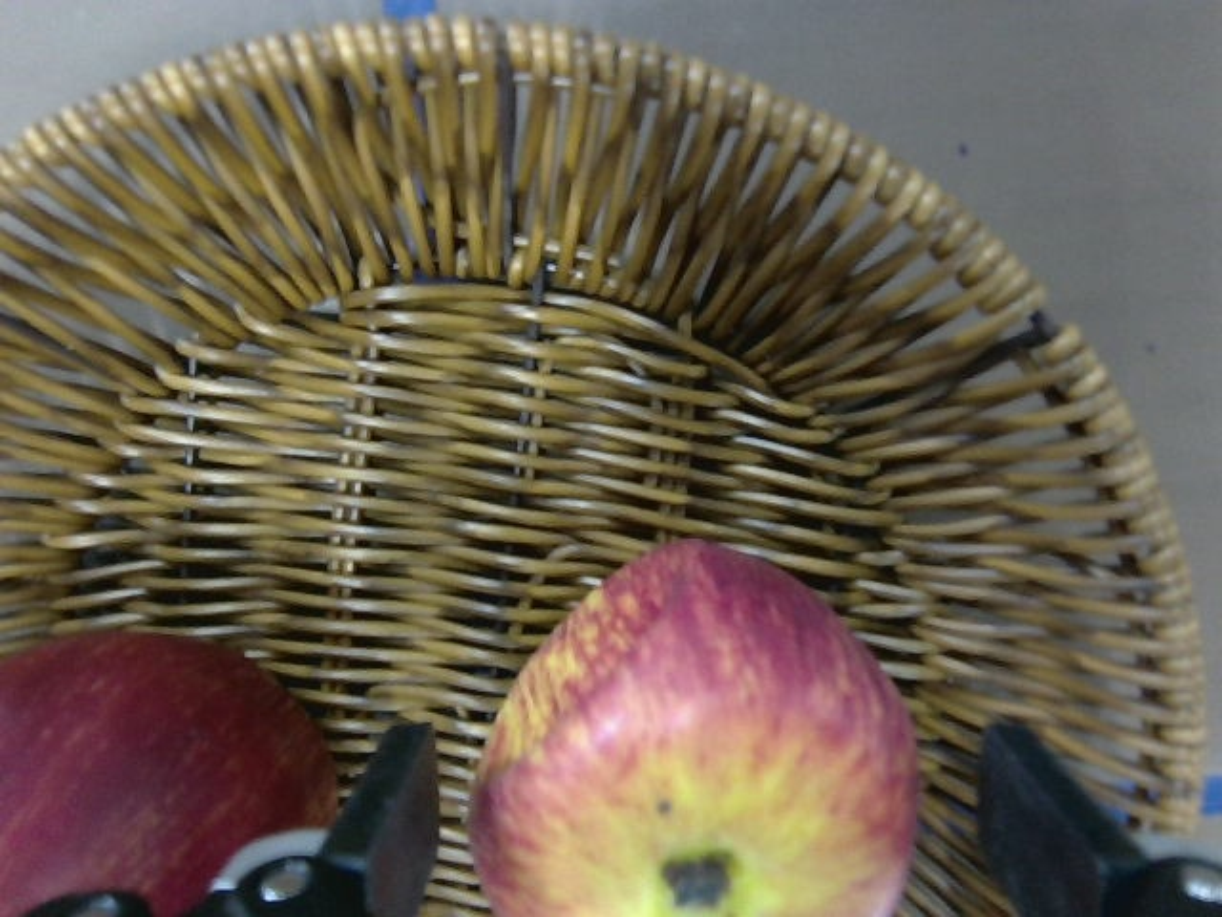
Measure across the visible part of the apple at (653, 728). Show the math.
True span ≈ 6.2 cm
Endpoints: (493, 728), (913, 728)
Span in the image = 913 − 493 = 420 px
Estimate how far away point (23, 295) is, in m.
0.140
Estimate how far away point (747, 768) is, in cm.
11.6
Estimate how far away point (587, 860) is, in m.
0.119
